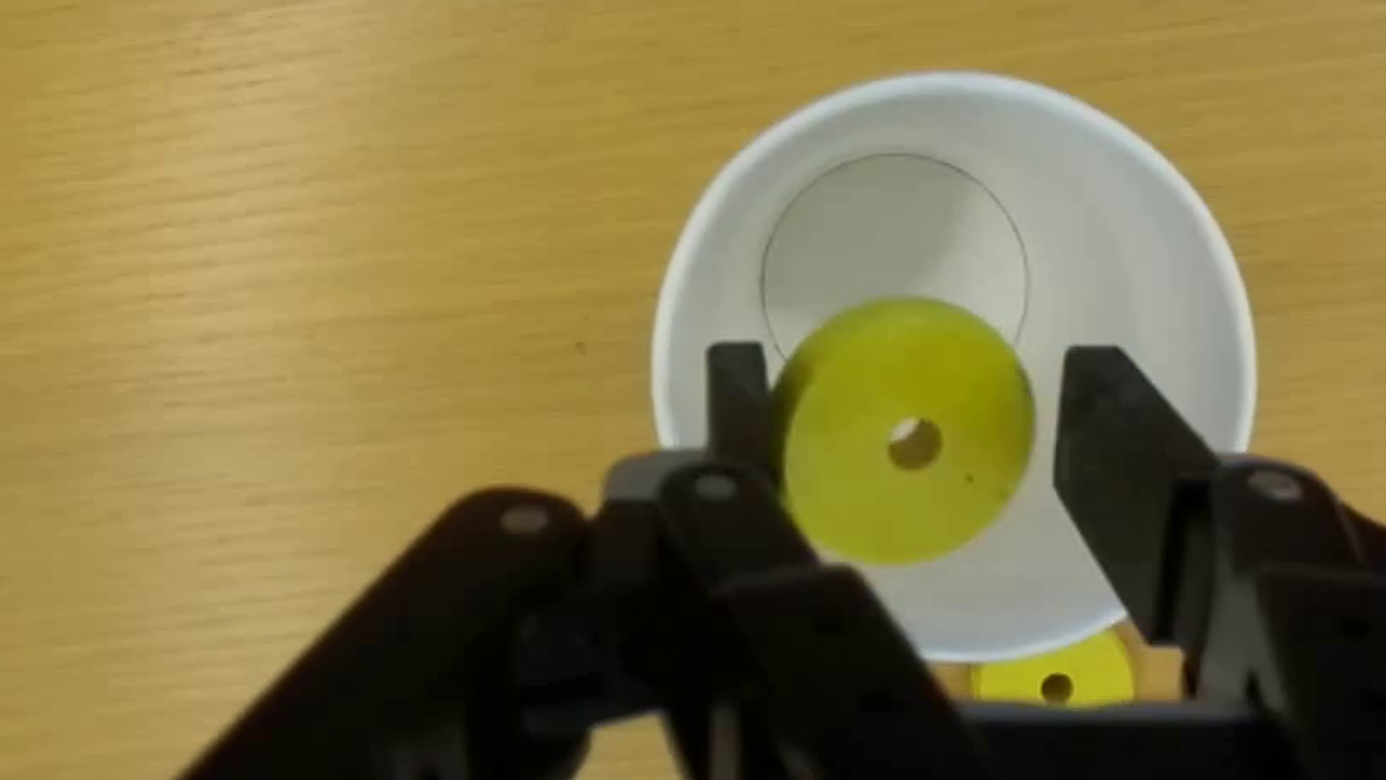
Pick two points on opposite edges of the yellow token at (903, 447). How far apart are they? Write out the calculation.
Actual size ~ 3.9 cm
Edges: (900, 564), (909, 298)
Apparent size = sqrt((909 - 900)**2 + (564 - 298)**2) = 266 px
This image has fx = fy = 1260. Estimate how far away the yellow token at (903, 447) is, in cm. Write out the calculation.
Distance = focal length * actual size / apparent size = 1260 * 3.9 / 266 = 18.5 cm
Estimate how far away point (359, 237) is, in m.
0.31
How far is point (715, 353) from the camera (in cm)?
15.9
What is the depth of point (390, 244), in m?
0.31
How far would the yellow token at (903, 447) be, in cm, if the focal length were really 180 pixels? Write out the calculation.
Distance = focal length * actual size / apparent size = 180 * 3.9 / 266 = 2.6 cm
